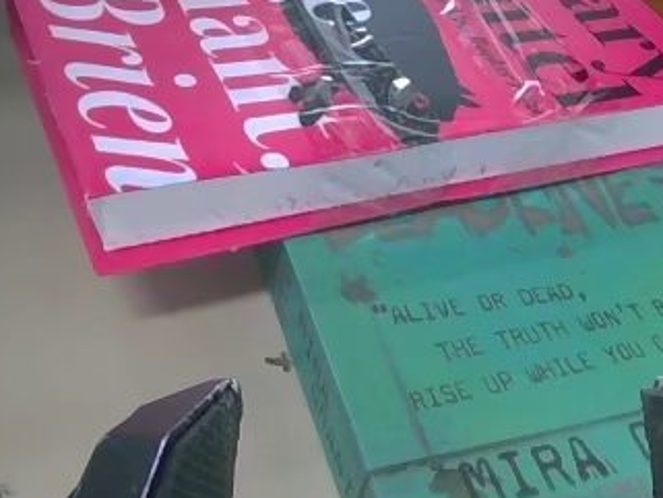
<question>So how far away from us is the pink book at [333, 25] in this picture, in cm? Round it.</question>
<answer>Approximately 28 centimetres.</answer>
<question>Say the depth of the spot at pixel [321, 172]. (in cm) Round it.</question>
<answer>Approximately 24 centimetres.</answer>
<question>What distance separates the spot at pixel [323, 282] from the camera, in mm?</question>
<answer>Approximately 247 millimetres.</answer>
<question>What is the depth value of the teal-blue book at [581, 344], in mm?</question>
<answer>Approximately 245 millimetres.</answer>
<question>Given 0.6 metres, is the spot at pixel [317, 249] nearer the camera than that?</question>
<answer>Yes.</answer>
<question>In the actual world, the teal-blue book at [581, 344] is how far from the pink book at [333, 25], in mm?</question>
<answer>Approximately 134 millimetres.</answer>
